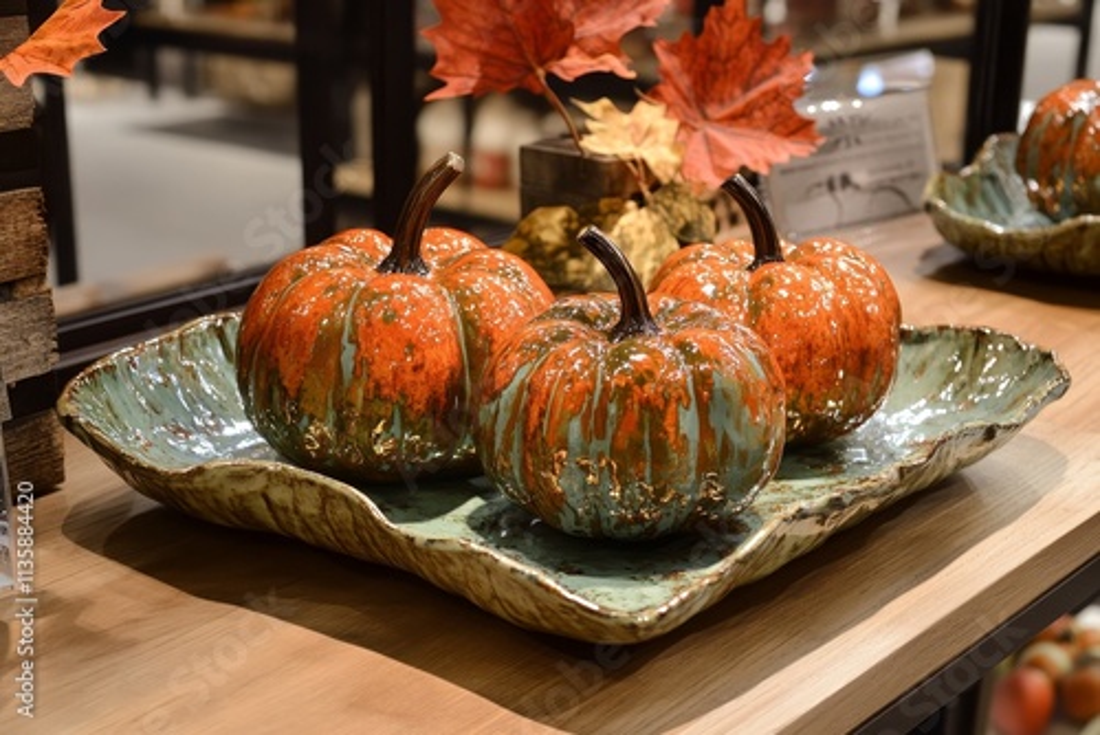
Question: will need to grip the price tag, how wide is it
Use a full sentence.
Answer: The estimated width of the price tag is 9.7 cm.

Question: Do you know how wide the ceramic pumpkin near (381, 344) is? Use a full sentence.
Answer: From the image, the width of the ceramic pumpkin near (381, 344) is estimated at 12.9 cm.

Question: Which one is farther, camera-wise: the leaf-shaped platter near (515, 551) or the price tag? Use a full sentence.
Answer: Comparing the price tag and the leaf-shaped platter near (515, 551), the more distant object is the price tag.

